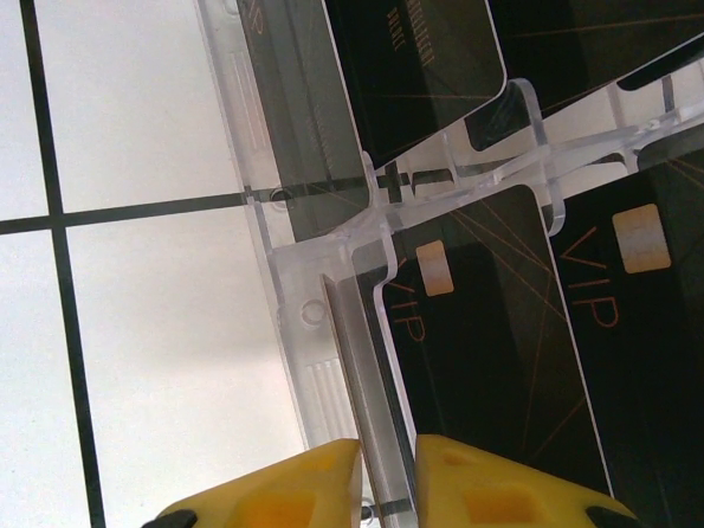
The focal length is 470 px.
What's the vertical misalignment between the gripper heading and the thin credit card at (656, 248), seen in the wrist cam? In cm, please. No need to be exact.
Target offset 4 centimeters up.

How far left/right must the TCP travel to sit in line with the thin credit card at (656, 248)? In cm, please. No need to be exact.
Something like 4 centimeters to the right.

